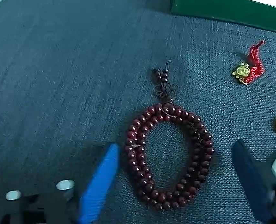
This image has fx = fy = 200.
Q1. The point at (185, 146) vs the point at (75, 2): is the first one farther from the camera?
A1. no

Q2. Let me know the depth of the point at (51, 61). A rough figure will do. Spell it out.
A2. seventeen centimetres

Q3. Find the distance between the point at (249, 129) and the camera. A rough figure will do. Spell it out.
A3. thirteen centimetres

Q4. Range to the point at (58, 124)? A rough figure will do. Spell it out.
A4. fourteen centimetres

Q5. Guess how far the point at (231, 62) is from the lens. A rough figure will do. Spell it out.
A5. sixteen centimetres

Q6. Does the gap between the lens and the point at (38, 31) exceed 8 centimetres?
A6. yes

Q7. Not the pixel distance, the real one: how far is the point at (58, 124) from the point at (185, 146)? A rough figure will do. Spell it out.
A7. nine centimetres

